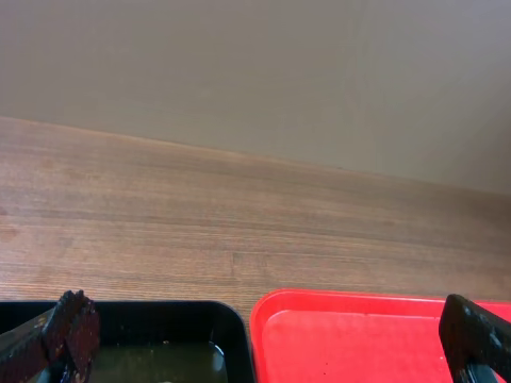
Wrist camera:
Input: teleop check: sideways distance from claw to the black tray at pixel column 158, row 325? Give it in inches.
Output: 3.2 in to the left
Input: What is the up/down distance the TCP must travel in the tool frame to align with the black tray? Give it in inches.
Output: 5.2 in down
